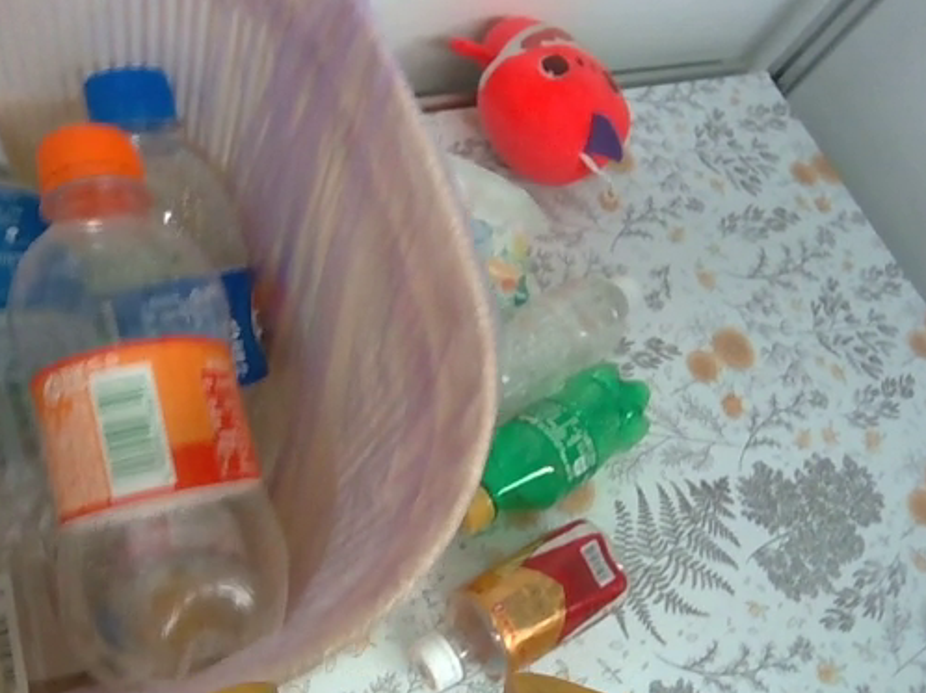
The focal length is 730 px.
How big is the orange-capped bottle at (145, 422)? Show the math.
Actual size: about 15.6 cm
Edge pixels: (95, 125), (187, 671)
Apparent size = sqrt((187 - 95)^2 + (671 - 125)^2) = 554 px
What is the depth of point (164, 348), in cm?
19.5
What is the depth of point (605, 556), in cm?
42.4
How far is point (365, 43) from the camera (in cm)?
18.8
